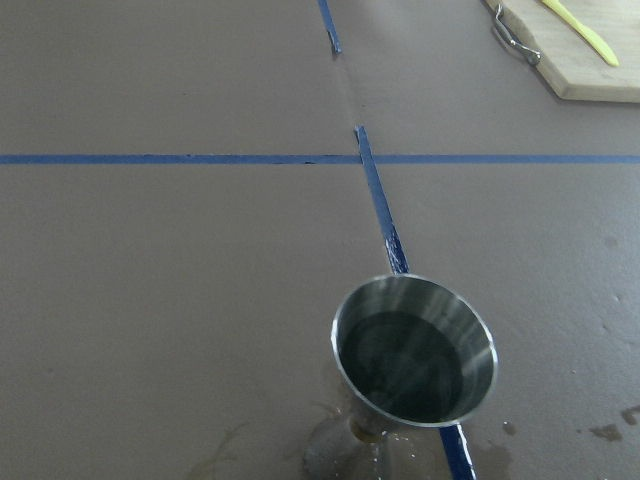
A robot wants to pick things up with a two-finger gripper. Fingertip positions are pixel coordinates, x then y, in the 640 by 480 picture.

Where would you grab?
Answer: [[306, 323], [496, 438]]

